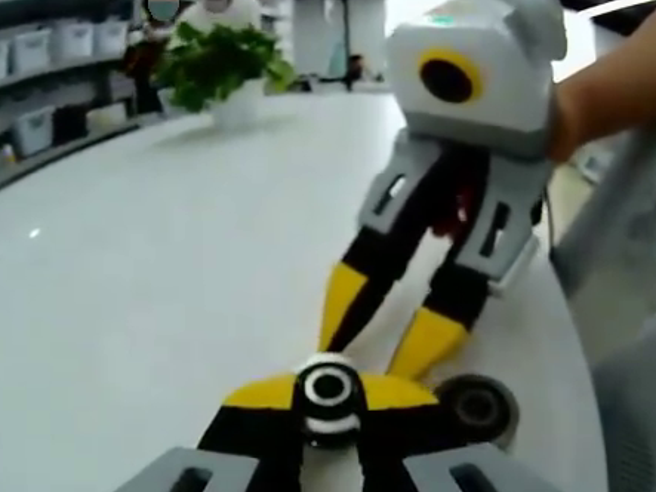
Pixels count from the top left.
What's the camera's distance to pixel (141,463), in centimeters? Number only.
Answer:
9.8
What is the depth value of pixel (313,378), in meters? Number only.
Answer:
0.126
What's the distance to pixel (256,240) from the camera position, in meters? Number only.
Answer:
0.266
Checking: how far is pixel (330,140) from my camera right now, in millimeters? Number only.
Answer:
591
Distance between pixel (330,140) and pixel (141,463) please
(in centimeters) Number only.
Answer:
58.6
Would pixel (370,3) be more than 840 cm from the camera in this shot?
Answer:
no
